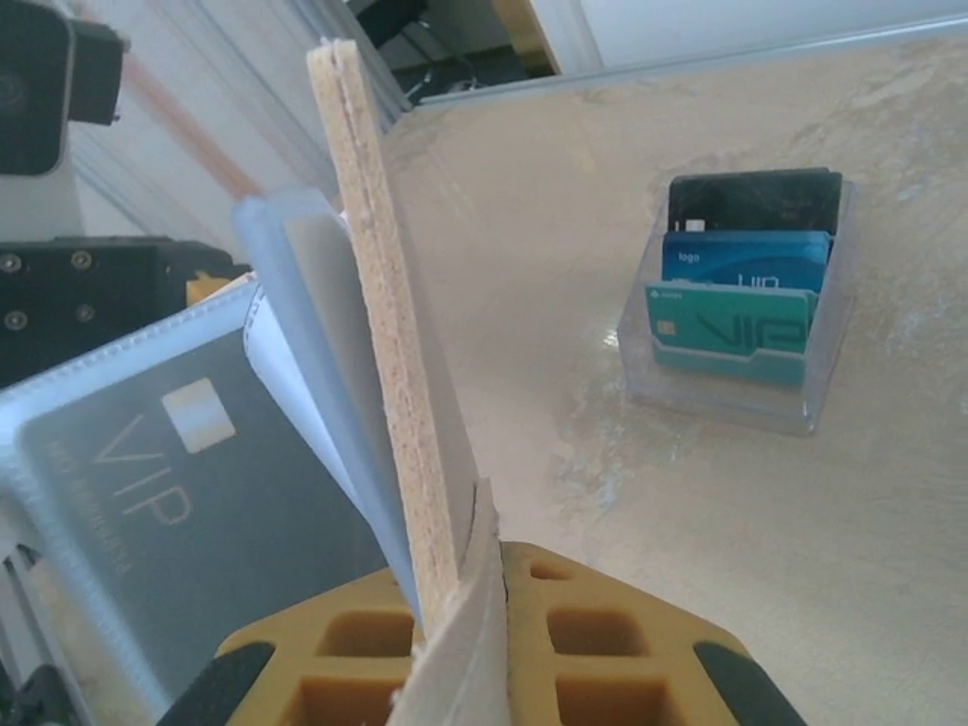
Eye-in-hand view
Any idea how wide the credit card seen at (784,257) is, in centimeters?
That'd be about 2.8cm.
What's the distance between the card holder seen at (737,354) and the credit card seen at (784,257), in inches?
I'd say 2.2in.
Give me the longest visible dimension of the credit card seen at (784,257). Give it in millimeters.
That's around 86mm.
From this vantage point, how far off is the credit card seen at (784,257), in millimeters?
308mm, roughly.
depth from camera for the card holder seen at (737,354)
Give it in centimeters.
The card holder seen at (737,354) sits about 32.9cm away.
